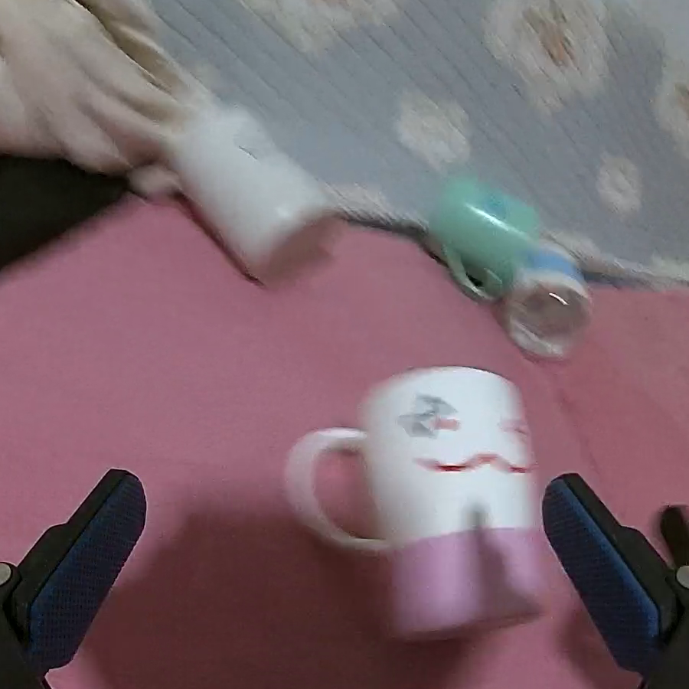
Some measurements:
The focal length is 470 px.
Q: Looking from the camera, on which side of the green cup would you find the handle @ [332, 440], left or right?
A: Left.
Q: Starting a slow upward pan at the bottom of the picture, which would a viewer see before the other: the green cup or the white mug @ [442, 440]?
A: The white mug.
Q: If a cover slid in from the right edge of the image, would the handle be hidden before or after the green cup?
A: After.
Q: If someone denied that the handle is farther from the camera than the green cup, would they be wrong or right?
A: Right.
Q: If the green cup were put where the handle is and the handle where the green cup is, would the handle be moving toward the camera?
A: No.
Q: Pulling a blind down over this picture from the top, which disappears first: the handle or the green cup?
A: The green cup.
